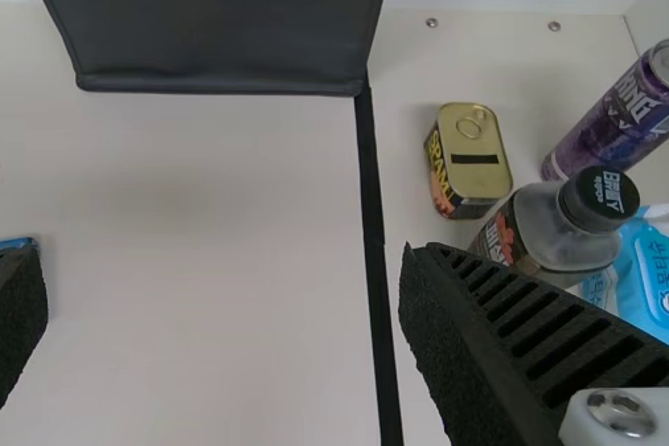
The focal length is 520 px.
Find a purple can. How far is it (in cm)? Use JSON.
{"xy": [636, 114], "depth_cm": 39.9}
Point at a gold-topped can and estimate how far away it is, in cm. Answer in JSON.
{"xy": [466, 154], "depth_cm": 46.8}
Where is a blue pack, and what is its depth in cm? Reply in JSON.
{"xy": [639, 289], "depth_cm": 37.6}
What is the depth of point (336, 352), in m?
0.433
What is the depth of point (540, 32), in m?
0.586
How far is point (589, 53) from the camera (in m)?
0.574
